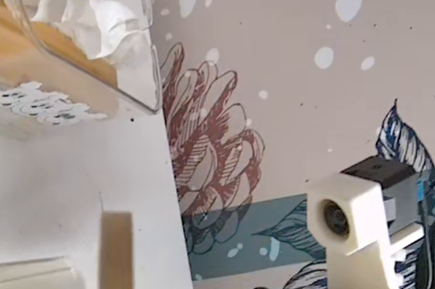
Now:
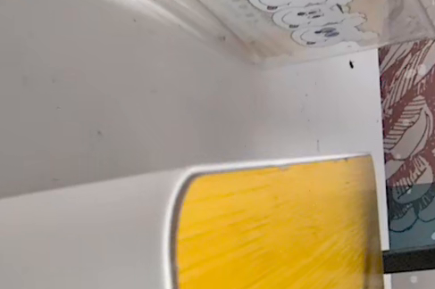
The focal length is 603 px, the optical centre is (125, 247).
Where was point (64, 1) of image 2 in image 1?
out of view
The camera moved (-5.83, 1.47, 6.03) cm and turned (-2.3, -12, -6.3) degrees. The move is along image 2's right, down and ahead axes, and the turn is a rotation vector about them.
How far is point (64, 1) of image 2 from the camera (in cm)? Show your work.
In image 1: out of view, so can't triangulate
Estimated depth: about 24.6 cm
